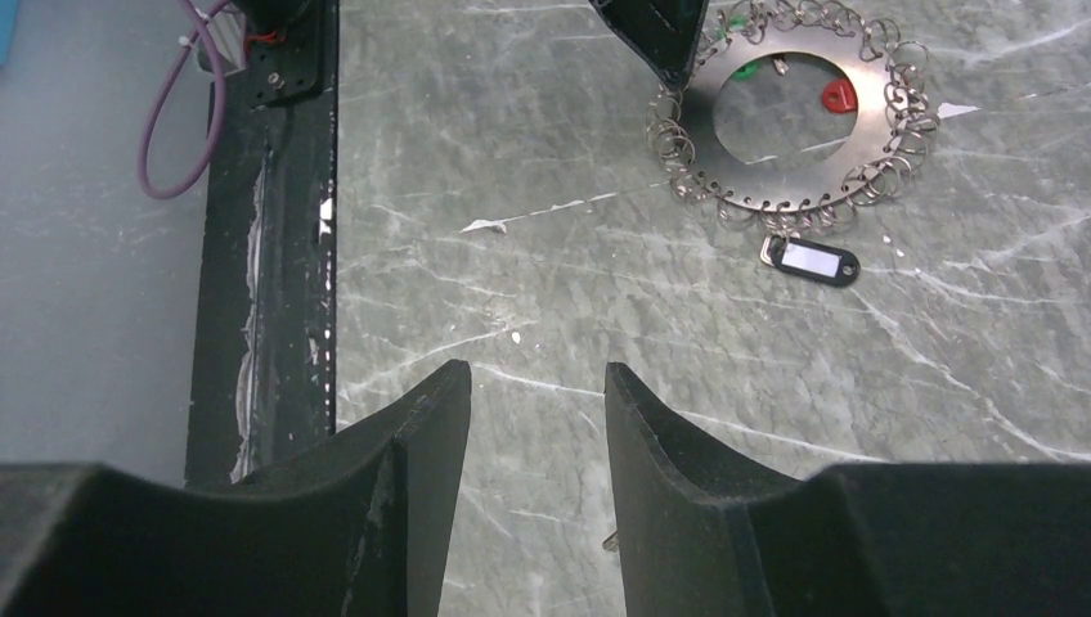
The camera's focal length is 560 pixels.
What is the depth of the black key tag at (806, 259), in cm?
30.8
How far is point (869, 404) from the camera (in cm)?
29.9
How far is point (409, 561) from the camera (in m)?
0.090
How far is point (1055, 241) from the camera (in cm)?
29.7
